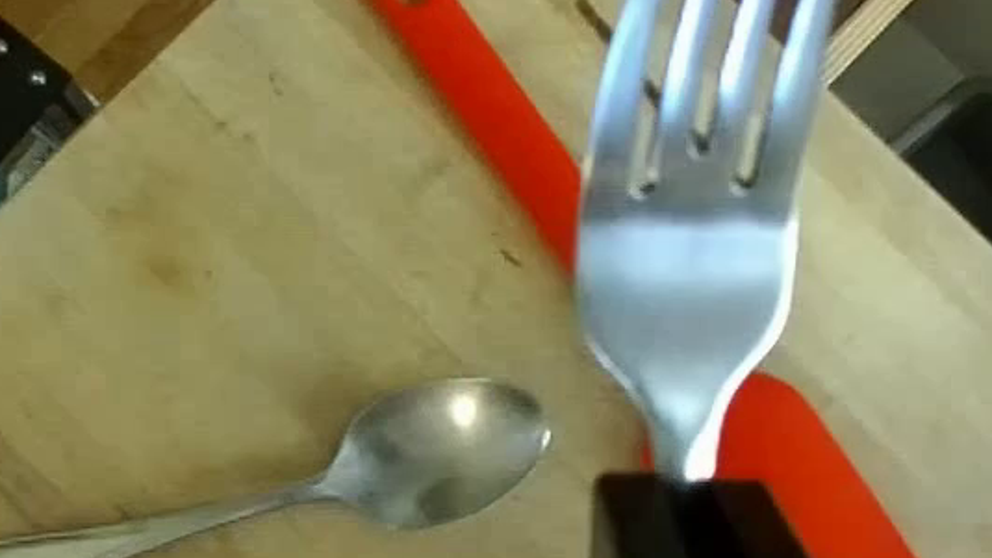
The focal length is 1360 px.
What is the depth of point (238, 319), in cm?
40.8
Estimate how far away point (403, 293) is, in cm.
40.9
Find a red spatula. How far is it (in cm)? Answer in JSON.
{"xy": [783, 449], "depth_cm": 39.9}
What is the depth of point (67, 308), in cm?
40.8
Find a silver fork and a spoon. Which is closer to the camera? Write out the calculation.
Silver fork: pixel (685, 249), depth ≈ 17.2 cm
Spoon: pixel (445, 443), depth ≈ 38.7 cm
Depths: 17.2 < 38.7
Closer: silver fork
